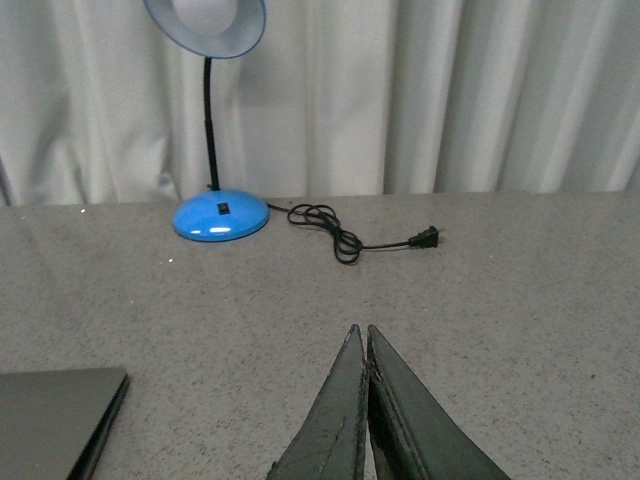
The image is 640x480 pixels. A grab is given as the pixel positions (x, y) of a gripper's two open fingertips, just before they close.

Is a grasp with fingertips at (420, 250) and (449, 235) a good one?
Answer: No

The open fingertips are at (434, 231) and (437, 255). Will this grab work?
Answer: Yes

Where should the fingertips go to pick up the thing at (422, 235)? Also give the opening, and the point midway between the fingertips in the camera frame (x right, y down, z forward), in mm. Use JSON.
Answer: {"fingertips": [[407, 234], [425, 254]], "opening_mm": 53, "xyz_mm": [126, 0, 526]}

